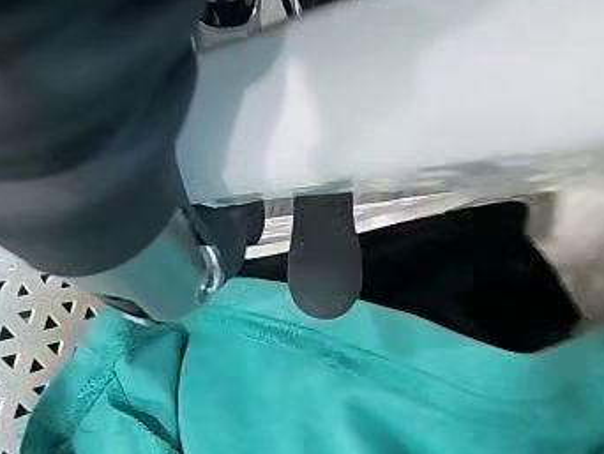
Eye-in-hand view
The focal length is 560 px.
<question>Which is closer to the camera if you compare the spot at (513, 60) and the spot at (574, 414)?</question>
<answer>the spot at (513, 60)</answer>
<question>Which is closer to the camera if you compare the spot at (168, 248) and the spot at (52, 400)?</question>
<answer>the spot at (168, 248)</answer>
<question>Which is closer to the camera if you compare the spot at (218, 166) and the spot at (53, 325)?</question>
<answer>the spot at (218, 166)</answer>
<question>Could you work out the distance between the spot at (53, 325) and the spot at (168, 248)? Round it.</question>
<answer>approx. 12 cm</answer>
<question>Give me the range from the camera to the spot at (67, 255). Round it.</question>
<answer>approx. 7 cm</answer>
